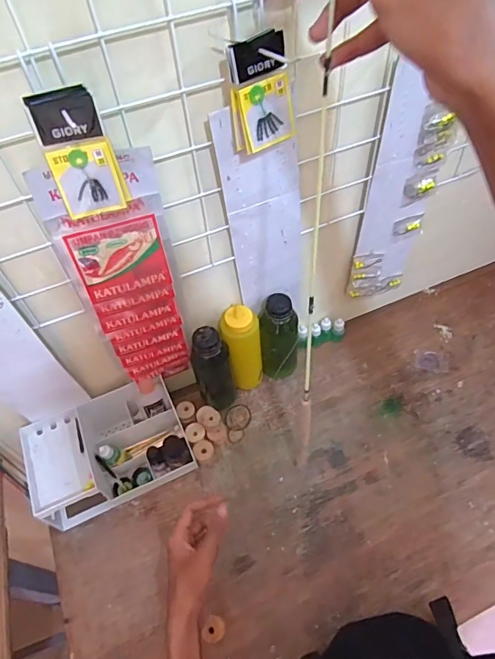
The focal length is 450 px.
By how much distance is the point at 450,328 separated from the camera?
0.856m

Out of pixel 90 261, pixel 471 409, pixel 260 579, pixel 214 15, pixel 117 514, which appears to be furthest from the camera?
pixel 471 409

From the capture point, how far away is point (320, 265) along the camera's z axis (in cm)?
73.4

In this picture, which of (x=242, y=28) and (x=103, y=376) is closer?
(x=242, y=28)

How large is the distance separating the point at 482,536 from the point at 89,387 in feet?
2.060

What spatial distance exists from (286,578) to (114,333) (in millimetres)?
419

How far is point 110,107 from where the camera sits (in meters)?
0.409

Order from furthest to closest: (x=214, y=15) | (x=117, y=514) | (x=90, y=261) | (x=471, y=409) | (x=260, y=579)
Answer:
(x=471, y=409)
(x=117, y=514)
(x=260, y=579)
(x=90, y=261)
(x=214, y=15)

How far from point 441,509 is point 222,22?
0.692 m

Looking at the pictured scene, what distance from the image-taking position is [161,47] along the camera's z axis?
1.289 feet

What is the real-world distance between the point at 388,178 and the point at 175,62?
0.319 m

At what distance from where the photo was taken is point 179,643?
46.5cm

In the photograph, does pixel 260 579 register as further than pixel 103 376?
No

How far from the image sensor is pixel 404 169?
593 millimetres

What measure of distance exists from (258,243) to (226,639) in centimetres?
52.9

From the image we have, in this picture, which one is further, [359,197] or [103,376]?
[103,376]

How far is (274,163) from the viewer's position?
0.514 meters

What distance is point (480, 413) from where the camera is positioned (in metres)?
0.768

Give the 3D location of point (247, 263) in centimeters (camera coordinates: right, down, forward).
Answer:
(0.1, -9.1, 62.9)

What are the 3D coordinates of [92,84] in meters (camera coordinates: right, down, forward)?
(-0.135, -0.214, 0.394)

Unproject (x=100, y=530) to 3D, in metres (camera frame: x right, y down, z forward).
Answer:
(-0.224, 0.308, 0.692)

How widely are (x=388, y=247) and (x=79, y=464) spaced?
575 millimetres

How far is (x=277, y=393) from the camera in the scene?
80.3 cm
